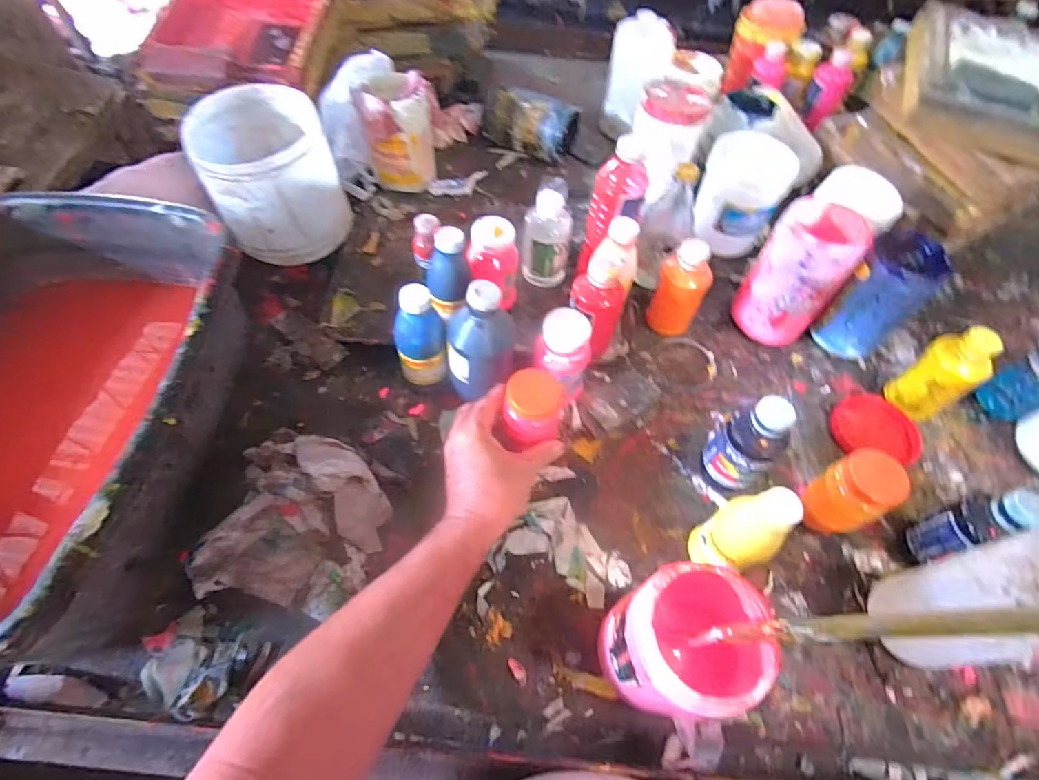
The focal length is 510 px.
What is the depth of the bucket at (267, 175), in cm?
67.5
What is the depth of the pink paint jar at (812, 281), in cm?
64.2
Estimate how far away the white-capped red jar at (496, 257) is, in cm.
65.5
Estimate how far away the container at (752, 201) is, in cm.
74.7
